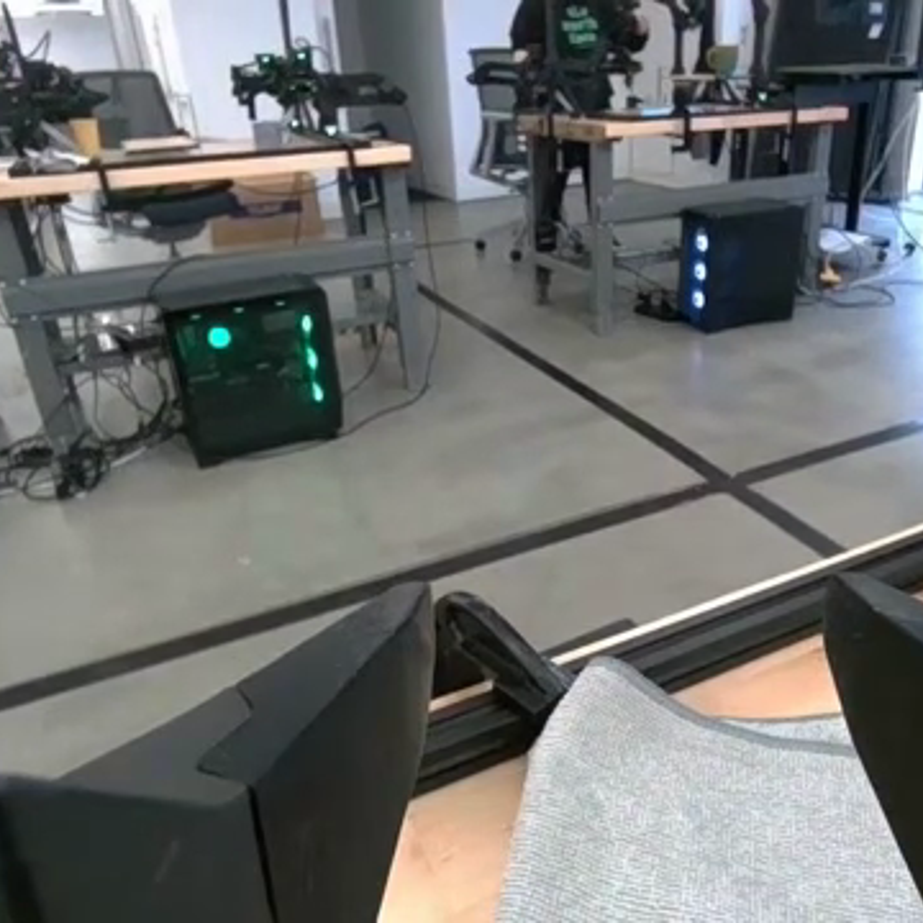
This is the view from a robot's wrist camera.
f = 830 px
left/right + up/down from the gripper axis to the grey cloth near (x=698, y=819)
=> In the gripper frame, pointing the fingers straight at the grey cloth near (x=698, y=819) calls for a shift of 3.9cm to the right and 14.7cm down.
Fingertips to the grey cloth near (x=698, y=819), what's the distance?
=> The fingertips are 19.4cm from the grey cloth near (x=698, y=819).
